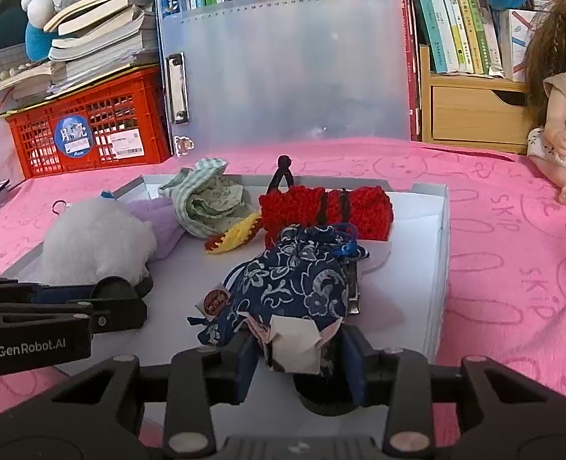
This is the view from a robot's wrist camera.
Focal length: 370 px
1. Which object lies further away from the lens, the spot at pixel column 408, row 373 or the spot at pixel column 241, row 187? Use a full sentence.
Between the spot at pixel column 408, row 373 and the spot at pixel column 241, row 187, the object deeper in the scene is the spot at pixel column 241, row 187.
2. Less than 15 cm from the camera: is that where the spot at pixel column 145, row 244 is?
no
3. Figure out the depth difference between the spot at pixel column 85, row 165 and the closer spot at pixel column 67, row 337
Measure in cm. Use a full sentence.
Relative to the camera, the spot at pixel column 85, row 165 is deeper than the spot at pixel column 67, row 337 by 45.7 cm.
